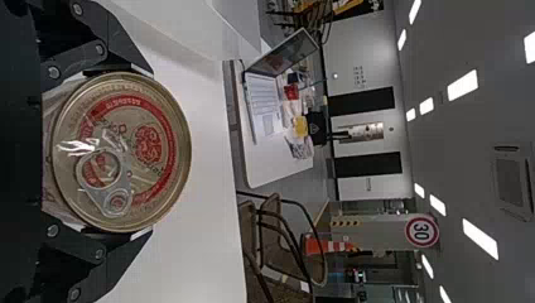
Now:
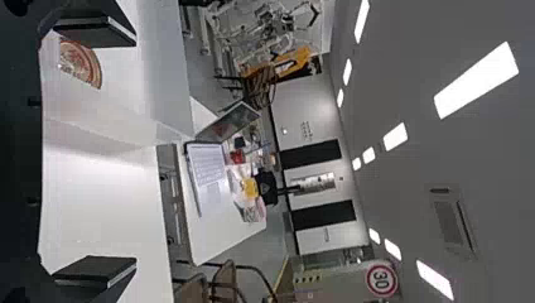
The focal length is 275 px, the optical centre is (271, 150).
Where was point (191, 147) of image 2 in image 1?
[248, 76]
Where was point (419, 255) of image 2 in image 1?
[466, 214]
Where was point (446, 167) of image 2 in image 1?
[520, 122]
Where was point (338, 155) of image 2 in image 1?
[391, 105]
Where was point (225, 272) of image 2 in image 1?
[271, 203]
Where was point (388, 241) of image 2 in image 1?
[433, 197]
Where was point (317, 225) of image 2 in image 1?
[360, 174]
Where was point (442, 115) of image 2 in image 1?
[529, 59]
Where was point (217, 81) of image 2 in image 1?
[269, 17]
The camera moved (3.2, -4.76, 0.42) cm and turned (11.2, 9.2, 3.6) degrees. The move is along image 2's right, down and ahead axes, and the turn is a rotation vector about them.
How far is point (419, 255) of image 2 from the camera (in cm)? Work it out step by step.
In image 1: (466, 214)
Lens distortion: small
Corrected for the turn = (466, 214) rotated by (-11.2, -9.2, -3.6) degrees = (420, 254)
Parallax in x = 420 - 419 = 1 px, too small to triangulate
Estimated depth ~ 449.8 cm
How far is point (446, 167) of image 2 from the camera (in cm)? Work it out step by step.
In image 1: (520, 122)
Lens distortion: small
Corrected for the turn = (520, 122) rotated by (-11.2, -9.2, -3.6) degrees = (448, 164)
Parallax in y = 164 - 167 = -3 px, too small to triangulate
Estimated depth ~ 331.7 cm
